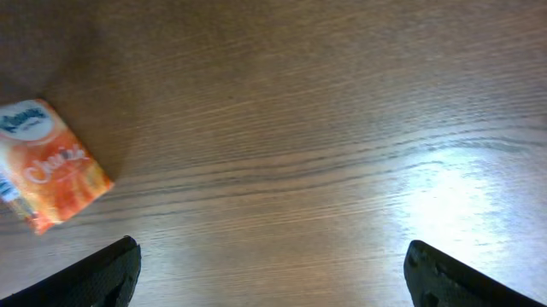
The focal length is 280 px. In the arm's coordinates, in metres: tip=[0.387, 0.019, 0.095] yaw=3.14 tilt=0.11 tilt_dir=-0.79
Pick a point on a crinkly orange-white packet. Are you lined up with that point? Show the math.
Crinkly orange-white packet: pixel (54, 179)
Where the gripper would land: (283, 152)
Error right in the image ≈ -0.145 m
Error up in the image ≈ -0.011 m
Image right, in the arm's axes = (cos(yaw), sin(yaw)) = (cos(3.14), sin(3.14)) = (-1.000, 0.002)
Image up, in the arm's axes = (-sin(yaw), cos(yaw)) = (-0.002, -1.000)
Move = error right * image right + error up * image up = -0.145 * (-1.000, 0.002) + (-0.011) * (-0.002, -1.000) = (0.145, 0.011) m
Goal = tip + move = (0.387, 0.019) + (0.145, 0.011) = (0.532, 0.030) m
Length of the move = sqrt(0.145^2 + 0.011^2) = 0.145 m
Lined up (within 0.02 m)? 0.145 >= 0.02, so no
